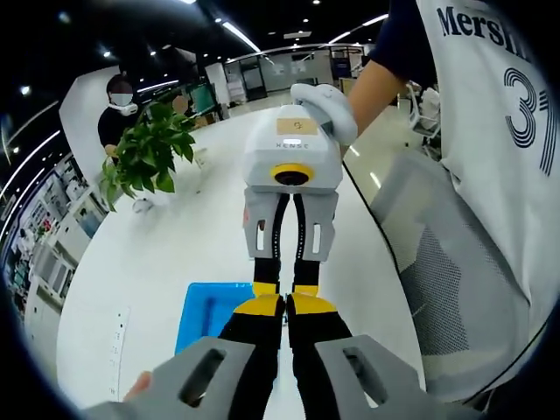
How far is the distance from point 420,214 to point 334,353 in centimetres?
34.4

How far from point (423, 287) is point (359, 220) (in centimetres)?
19.8

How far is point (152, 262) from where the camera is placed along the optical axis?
0.381m

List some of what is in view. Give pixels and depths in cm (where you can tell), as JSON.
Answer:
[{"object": "person", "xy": [122, 109]}, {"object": "potted plant", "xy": [144, 153], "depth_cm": 37.4}]

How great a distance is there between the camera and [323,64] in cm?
472.3

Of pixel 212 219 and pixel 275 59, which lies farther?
pixel 275 59

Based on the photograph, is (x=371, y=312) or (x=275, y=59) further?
(x=275, y=59)

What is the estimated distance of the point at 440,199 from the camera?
230 millimetres

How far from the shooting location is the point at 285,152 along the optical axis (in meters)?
0.105

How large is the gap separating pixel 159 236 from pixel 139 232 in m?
0.133

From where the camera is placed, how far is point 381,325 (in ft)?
0.683

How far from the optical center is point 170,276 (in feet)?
1.115

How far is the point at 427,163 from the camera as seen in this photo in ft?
0.808

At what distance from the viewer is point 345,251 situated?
1.060 feet

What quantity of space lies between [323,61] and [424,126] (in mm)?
5199

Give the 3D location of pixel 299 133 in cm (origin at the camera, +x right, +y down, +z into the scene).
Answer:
(1.0, -4.8, 10.7)

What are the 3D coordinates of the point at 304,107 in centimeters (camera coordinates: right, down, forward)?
(1.5, -7.5, 11.9)

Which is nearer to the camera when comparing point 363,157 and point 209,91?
point 209,91
